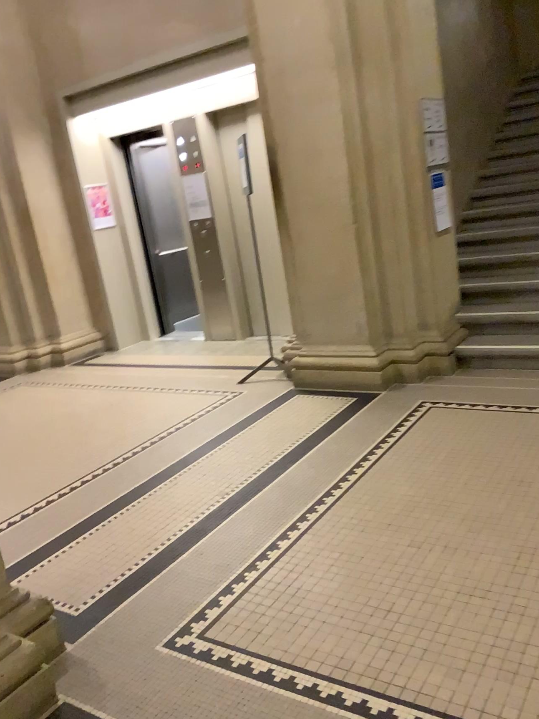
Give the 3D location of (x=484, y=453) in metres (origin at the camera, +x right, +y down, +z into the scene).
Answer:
(1.06, 0.46, 3.28)

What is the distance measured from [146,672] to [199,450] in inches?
73.7

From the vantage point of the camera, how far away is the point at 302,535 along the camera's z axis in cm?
280

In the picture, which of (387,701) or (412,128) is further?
(412,128)

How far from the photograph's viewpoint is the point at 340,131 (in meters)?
4.21

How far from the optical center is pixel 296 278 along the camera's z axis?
4732 mm

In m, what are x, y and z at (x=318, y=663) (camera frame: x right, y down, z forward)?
(0.15, 0.93, 2.04)

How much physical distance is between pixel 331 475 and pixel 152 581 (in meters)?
1.07

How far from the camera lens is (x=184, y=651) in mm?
2187

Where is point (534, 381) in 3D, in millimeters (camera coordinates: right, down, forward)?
(1638, 138, 4117)

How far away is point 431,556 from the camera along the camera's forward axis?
8.17ft

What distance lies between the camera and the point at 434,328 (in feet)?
15.4

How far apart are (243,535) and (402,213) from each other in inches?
101

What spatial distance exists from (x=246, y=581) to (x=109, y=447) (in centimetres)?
193

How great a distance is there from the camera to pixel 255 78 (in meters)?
4.65

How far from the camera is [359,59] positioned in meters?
4.21

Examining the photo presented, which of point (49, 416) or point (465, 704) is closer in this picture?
point (465, 704)

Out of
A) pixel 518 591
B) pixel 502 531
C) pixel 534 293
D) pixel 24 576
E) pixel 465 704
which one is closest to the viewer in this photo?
pixel 465 704

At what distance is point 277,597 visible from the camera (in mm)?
2396

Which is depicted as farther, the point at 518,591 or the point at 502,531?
the point at 502,531

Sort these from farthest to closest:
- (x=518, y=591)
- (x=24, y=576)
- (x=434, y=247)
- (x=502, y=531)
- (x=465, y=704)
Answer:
(x=434, y=247)
(x=24, y=576)
(x=502, y=531)
(x=518, y=591)
(x=465, y=704)

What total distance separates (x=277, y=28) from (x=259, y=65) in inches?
13.1

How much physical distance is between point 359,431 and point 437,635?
1.77 meters
